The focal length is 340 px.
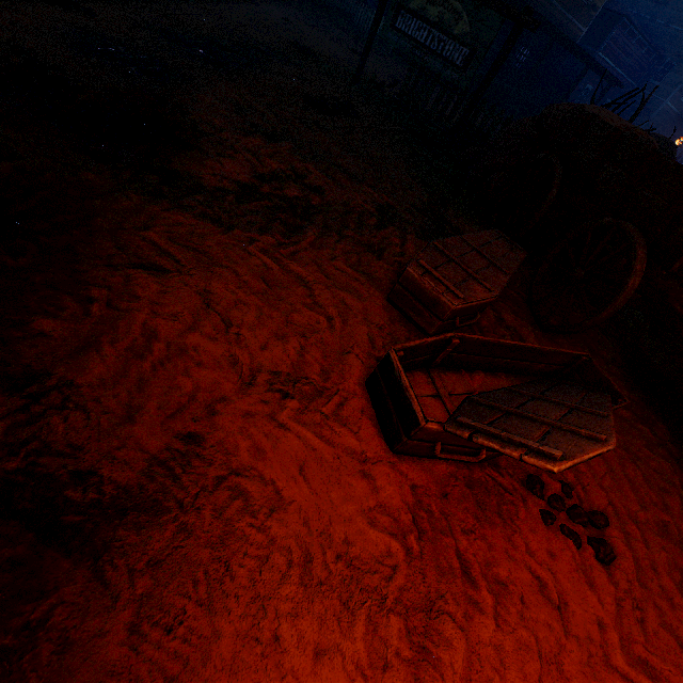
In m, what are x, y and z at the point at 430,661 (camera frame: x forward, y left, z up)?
(1.35, -0.35, -1.26)

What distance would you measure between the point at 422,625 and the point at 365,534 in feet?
1.33

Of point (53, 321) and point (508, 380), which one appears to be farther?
point (508, 380)

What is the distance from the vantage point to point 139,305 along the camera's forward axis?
1885 mm

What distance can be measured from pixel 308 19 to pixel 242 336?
15.9m

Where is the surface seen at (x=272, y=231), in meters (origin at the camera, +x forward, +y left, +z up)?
(2.82, 0.57, 0.91)

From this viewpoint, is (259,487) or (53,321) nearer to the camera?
(259,487)

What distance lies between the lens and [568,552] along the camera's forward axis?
1896 millimetres

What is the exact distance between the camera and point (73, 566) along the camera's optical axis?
114 centimetres

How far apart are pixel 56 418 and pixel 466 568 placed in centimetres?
195

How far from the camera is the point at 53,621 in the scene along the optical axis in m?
1.05

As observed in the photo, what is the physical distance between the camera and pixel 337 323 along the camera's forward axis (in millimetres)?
2414

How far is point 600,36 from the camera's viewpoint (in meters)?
25.3

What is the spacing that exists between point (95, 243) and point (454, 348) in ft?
7.73

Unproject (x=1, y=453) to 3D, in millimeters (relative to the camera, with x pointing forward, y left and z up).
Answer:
(1255, 1249, -410)

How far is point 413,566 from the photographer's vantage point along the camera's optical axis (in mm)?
1568

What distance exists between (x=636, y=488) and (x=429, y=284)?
7.07ft

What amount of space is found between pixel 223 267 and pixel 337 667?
215 cm

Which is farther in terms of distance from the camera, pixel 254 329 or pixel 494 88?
pixel 494 88

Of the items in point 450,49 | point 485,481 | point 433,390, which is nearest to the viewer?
point 485,481

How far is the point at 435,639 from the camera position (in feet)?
4.59

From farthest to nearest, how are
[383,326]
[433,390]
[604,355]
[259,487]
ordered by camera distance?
[604,355]
[383,326]
[433,390]
[259,487]

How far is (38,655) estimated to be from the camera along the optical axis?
0.99 m
